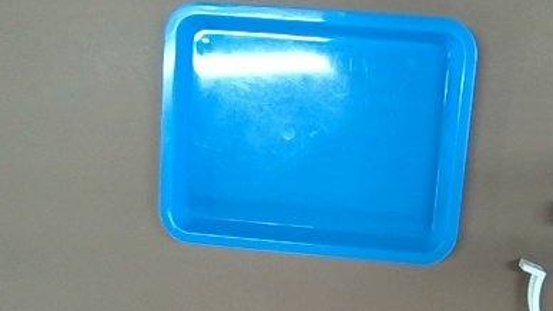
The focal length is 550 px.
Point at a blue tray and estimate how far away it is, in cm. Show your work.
Position in the image: (318, 14)
Endpoints: (161, 116), (467, 144)
Size in the image = √((467 - 161)² + (144 - 116)²) = 307 px
Real size ≈ 33.3 cm
Distance from the camera = focal length · real size / size in the image = 550 · 33.3 / 307 = 59.7 cm
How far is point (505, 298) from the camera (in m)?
0.636
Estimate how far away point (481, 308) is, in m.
0.639
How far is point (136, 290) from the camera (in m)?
0.665
